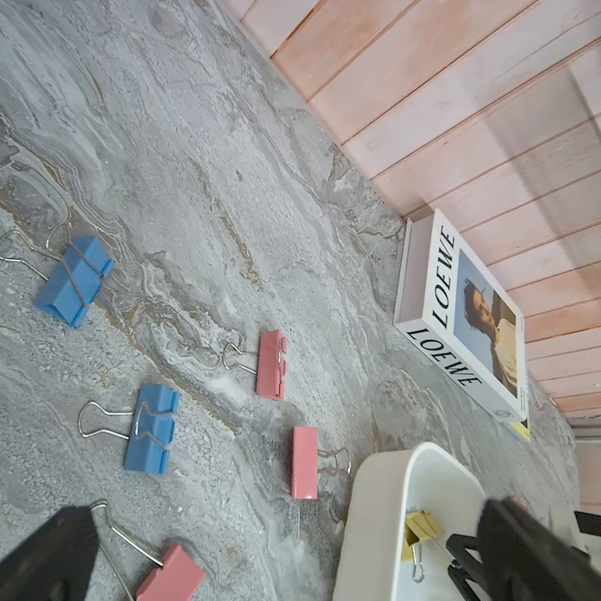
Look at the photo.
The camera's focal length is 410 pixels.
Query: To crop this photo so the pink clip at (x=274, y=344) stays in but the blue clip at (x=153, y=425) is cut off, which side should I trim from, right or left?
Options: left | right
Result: left
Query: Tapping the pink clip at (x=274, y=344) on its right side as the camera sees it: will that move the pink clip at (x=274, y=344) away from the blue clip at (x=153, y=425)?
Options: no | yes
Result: no
